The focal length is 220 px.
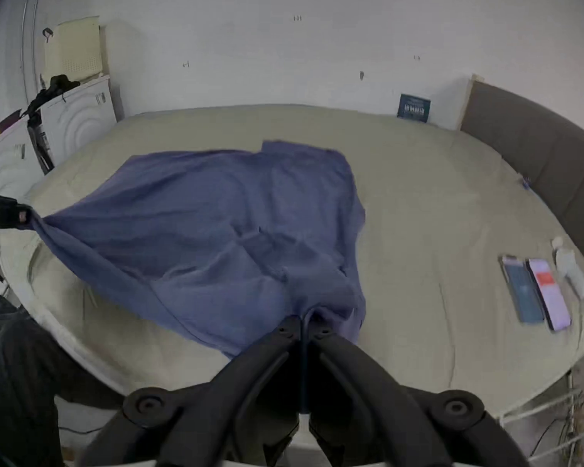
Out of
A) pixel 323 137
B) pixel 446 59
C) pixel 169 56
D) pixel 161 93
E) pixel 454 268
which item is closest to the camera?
pixel 454 268

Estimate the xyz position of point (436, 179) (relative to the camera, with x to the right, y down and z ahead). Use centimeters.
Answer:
(30.7, -11.2, 39.0)

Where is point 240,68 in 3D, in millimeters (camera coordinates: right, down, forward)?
(-298, -894, 955)

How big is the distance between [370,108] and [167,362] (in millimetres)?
1255

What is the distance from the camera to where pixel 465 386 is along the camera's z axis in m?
0.149

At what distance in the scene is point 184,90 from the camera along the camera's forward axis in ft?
3.491

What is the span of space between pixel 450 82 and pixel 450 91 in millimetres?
57

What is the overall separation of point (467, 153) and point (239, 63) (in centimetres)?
116.0

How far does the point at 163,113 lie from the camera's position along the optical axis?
36.49 inches

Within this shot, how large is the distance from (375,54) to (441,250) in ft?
3.589

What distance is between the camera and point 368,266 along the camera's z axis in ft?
0.864

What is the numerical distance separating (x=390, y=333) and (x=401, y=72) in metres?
1.234

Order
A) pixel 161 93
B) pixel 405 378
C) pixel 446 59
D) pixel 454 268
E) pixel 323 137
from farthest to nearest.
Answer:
pixel 161 93 → pixel 446 59 → pixel 323 137 → pixel 454 268 → pixel 405 378

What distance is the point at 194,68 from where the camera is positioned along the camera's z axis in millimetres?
959

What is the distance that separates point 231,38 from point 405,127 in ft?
3.309

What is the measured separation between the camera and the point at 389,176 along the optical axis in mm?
397

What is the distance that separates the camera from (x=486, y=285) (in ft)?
0.735

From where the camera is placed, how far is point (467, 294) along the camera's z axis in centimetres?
22.2

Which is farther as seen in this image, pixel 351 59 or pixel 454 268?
pixel 351 59

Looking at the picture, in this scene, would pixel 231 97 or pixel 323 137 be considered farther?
pixel 231 97

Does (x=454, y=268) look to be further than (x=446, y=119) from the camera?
No

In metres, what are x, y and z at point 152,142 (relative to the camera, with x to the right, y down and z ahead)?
(-0.464, -0.288, 0.590)

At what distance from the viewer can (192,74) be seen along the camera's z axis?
988mm
